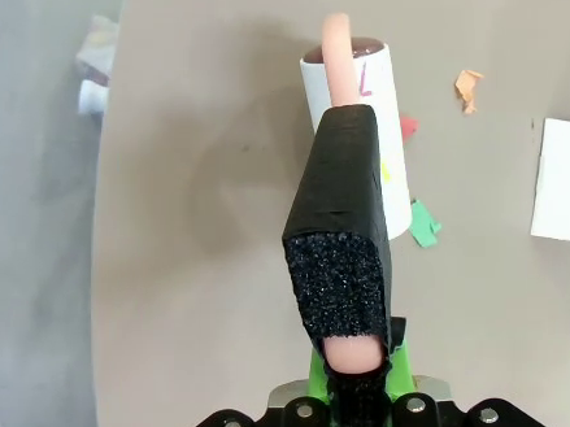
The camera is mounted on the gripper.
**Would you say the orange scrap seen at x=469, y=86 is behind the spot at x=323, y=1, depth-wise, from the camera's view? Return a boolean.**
True

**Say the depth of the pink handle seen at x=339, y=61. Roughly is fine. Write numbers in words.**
Sixteen centimetres

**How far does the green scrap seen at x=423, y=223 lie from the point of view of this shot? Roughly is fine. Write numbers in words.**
Thirty-one centimetres

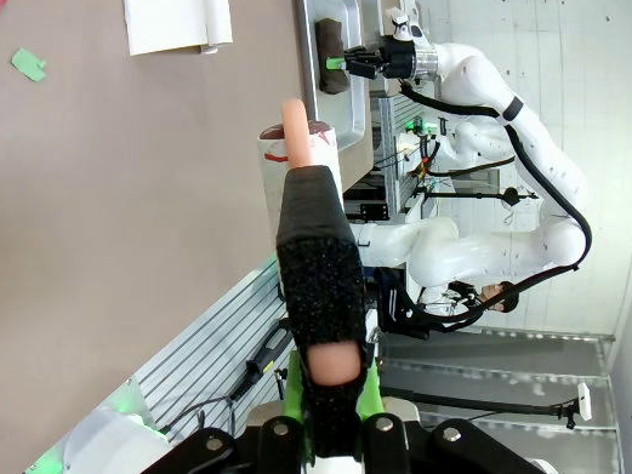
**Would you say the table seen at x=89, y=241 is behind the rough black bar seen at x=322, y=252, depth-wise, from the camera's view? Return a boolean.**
True

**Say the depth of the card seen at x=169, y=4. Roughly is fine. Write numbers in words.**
Forty-one centimetres

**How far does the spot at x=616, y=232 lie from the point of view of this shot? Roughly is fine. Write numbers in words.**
Three hundred thirty-seven centimetres

